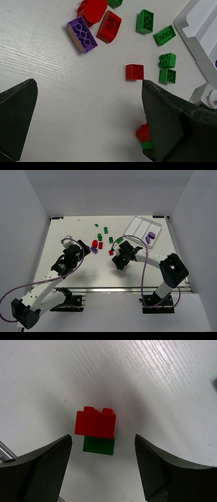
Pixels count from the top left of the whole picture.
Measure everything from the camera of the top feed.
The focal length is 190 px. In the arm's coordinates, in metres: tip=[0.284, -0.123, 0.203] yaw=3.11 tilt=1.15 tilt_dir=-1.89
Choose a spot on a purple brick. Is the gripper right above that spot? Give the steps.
Purple brick: pixel (82, 34)
Where the gripper would land: (31, 90)
Error right in the image: about 0.082 m
Error up in the image: about 0.104 m
Image right, in the arm's axes = (cos(yaw), sin(yaw)) = (cos(3.11), sin(3.11)) = (-1.000, 0.032)
Image up, in the arm's axes = (-sin(yaw), cos(yaw)) = (-0.032, -1.000)
Move = error right * image right + error up * image up = 0.082 * (-1.000, 0.032) + 0.104 * (-0.032, -1.000) = (-0.085, -0.101) m
New position = tip + move = (0.284, -0.123) + (-0.085, -0.101) = (0.199, -0.224) m
Length of the move = sqrt((-0.085)^2 + (-0.101)^2) = 0.132 m
Lined up (within 0.02 m)? 0.132 >= 0.02, so no
